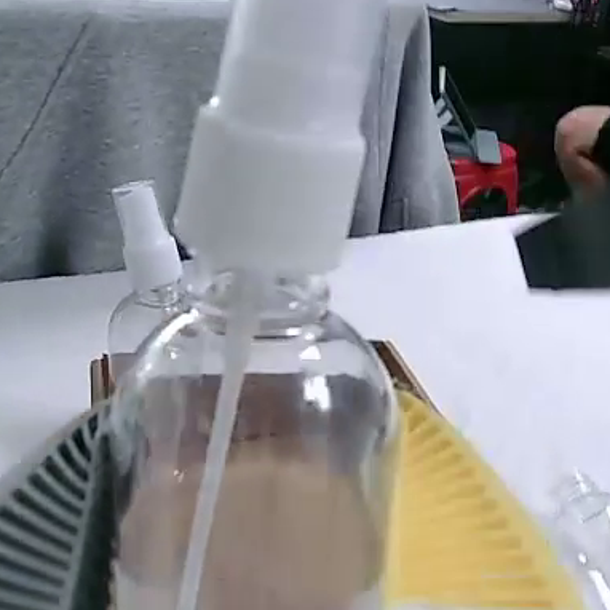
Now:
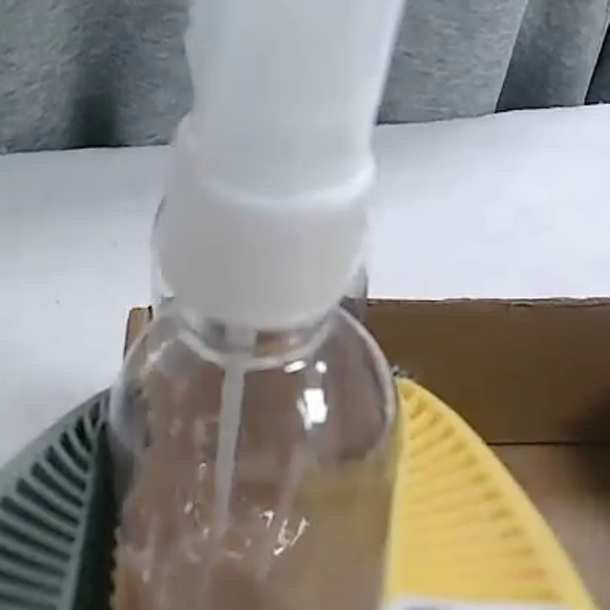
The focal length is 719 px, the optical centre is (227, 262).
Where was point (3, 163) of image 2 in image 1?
out of view
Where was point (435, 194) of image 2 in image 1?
hidden
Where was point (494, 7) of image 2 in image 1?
hidden
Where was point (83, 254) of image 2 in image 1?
[55, 342]
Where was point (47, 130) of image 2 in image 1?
[22, 265]
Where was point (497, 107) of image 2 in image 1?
hidden
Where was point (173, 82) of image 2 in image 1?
[104, 235]
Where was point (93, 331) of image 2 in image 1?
[64, 384]
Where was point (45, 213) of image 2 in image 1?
[29, 319]
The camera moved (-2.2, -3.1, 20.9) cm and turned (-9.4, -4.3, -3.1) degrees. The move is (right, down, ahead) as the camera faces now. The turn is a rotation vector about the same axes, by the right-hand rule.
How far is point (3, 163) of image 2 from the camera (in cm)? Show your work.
In image 1: out of view, so can't triangulate
Depth by eye ≈ 37.3 cm
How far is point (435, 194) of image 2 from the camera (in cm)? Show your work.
In image 1: hidden, so can't triangulate
Depth by eye ≈ 36.6 cm
